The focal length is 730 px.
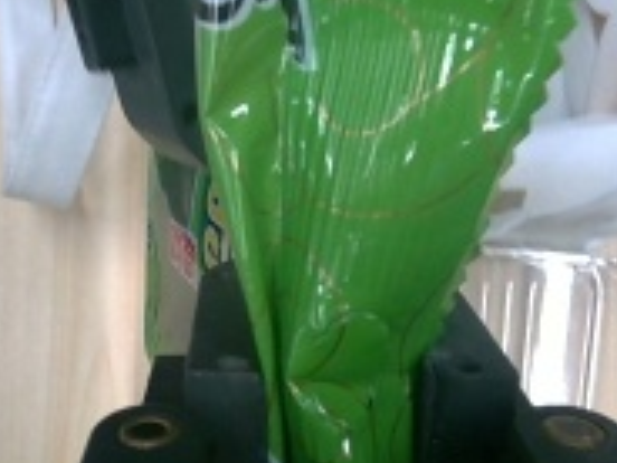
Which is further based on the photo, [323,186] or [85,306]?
[85,306]

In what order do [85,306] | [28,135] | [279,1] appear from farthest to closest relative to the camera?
[85,306] → [28,135] → [279,1]

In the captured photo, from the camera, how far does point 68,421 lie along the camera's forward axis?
294mm

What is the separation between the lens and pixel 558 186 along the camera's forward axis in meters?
0.236

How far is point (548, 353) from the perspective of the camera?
1.014ft

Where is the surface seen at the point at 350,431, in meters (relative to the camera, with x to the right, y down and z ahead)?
(0.004, 0.021, 0.076)

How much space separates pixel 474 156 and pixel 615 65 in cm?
24.2

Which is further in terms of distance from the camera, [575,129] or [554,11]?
[575,129]

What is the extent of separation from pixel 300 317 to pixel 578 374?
265 mm

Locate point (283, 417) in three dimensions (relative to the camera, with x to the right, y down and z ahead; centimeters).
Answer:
(-0.3, 2.0, 7.9)

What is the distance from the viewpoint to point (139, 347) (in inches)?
11.68

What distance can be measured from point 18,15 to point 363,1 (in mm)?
264

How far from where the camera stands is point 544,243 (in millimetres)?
231

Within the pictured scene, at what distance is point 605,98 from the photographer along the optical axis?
28.8cm

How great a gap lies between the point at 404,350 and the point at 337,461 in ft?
0.045

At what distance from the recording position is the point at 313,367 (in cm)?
7.7

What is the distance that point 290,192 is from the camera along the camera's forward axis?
0.073 meters

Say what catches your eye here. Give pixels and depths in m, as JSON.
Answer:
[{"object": "green snack packet", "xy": [353, 374], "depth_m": 0.078}]
